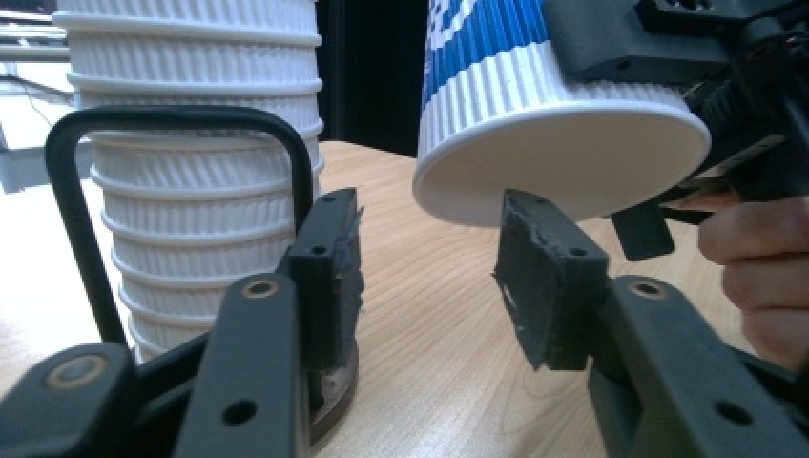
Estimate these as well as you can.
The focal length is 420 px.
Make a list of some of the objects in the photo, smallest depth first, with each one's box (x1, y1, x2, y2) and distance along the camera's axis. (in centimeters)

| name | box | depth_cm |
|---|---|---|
| black metal cup holder | [44, 105, 313, 345] | 11.0 |
| stack of white cups | [53, 0, 324, 361] | 12.6 |

